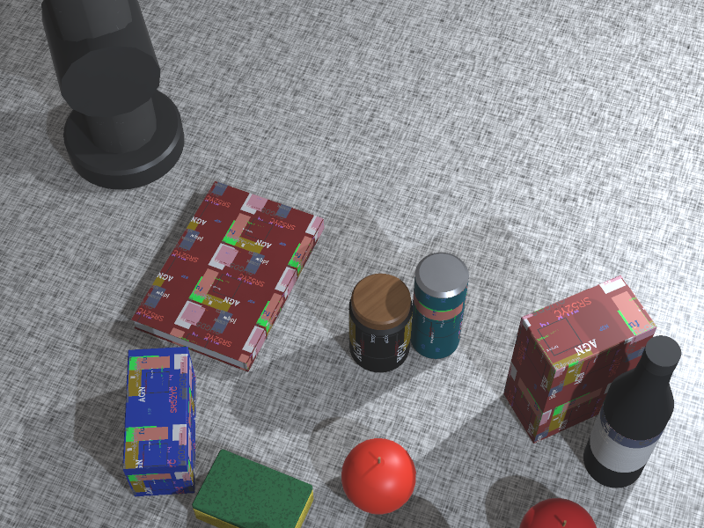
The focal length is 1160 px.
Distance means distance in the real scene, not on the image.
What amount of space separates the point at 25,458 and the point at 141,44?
17.35 inches

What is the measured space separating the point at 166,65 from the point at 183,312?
14.82 inches

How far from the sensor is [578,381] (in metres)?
1.098

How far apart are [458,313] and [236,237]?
0.927 ft

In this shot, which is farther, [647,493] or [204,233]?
[204,233]

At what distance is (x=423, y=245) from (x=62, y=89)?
16.88 inches

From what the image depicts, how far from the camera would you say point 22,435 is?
3.917 feet

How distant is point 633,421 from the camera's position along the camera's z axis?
1.040 metres

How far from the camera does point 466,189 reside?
1360 mm

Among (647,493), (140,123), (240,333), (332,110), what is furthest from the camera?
(332,110)

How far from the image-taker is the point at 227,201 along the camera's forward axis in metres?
1.328

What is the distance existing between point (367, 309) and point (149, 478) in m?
0.267

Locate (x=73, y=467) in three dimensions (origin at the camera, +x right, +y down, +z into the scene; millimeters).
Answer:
(-281, 206, 1174)

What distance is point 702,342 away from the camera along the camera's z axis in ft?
4.095

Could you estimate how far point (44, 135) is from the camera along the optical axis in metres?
1.407

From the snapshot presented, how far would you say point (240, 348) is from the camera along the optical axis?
1225mm

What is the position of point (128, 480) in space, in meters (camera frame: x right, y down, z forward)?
(-0.215, 0.208, 1.121)

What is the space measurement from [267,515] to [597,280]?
454 millimetres

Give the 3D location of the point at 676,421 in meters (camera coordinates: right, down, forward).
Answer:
(0.334, 0.163, 1.198)

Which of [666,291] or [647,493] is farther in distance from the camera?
[666,291]

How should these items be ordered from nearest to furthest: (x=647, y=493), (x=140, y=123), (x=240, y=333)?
(x=647, y=493) → (x=240, y=333) → (x=140, y=123)

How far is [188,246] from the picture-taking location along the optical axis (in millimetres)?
1295
